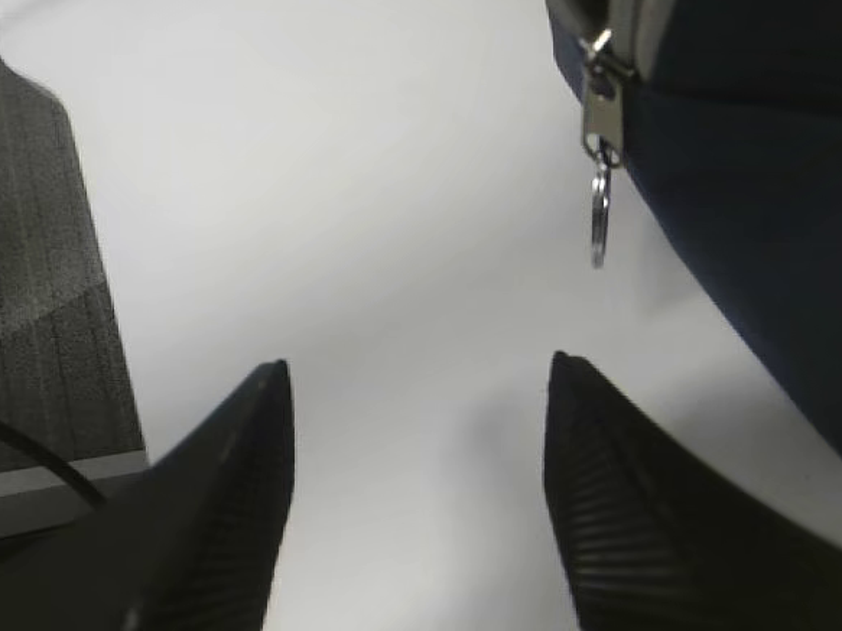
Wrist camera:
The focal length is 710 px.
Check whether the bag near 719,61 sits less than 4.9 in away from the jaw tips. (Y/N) Y
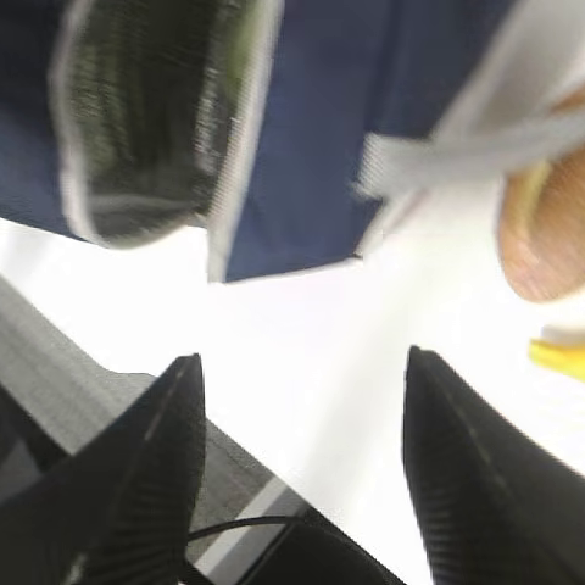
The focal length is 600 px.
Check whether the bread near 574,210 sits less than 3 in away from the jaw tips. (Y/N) N
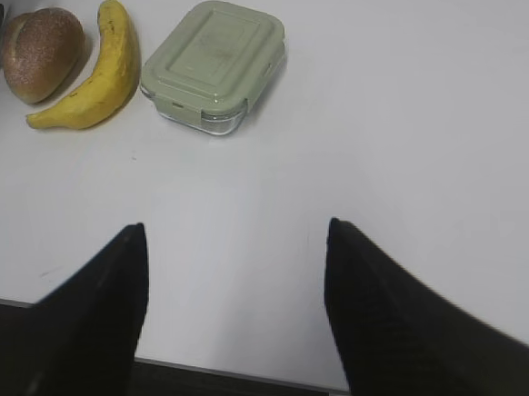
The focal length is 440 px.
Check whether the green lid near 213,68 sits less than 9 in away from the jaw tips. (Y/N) N
